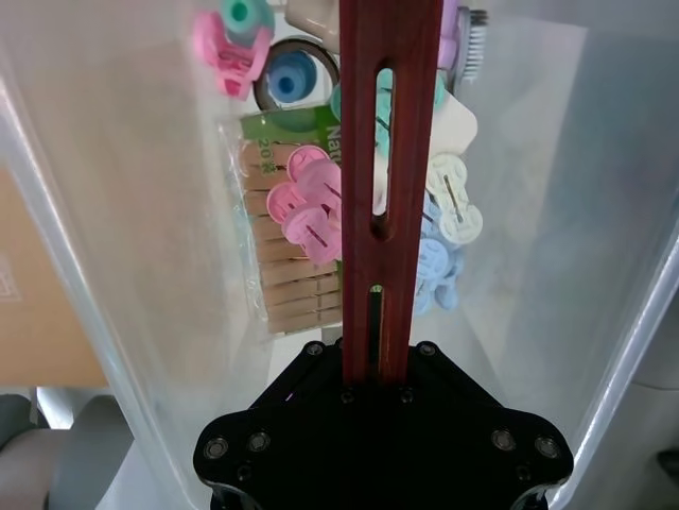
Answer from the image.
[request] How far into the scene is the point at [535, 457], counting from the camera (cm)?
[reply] 10.5 centimeters
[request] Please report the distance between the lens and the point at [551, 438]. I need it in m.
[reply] 0.110 meters
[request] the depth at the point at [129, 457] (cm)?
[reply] 52.8 centimeters
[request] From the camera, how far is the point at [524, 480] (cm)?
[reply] 9.9 centimeters
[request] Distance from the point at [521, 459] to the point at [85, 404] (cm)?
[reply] 67.8 centimeters
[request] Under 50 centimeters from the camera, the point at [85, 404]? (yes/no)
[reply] no
